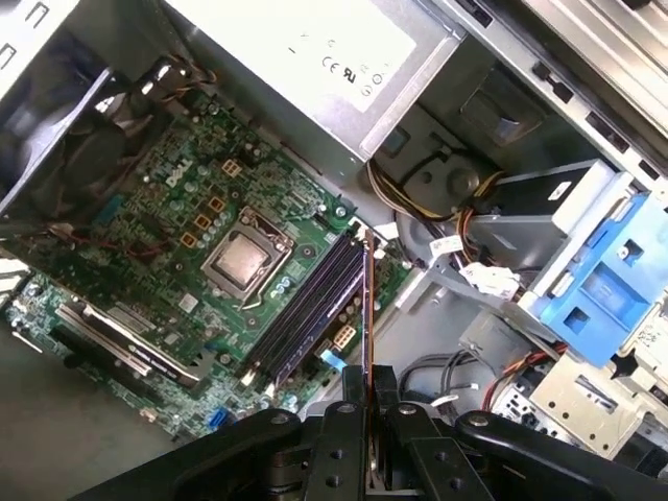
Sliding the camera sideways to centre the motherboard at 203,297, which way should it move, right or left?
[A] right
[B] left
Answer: B
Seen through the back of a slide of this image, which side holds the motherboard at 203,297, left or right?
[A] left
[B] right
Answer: B
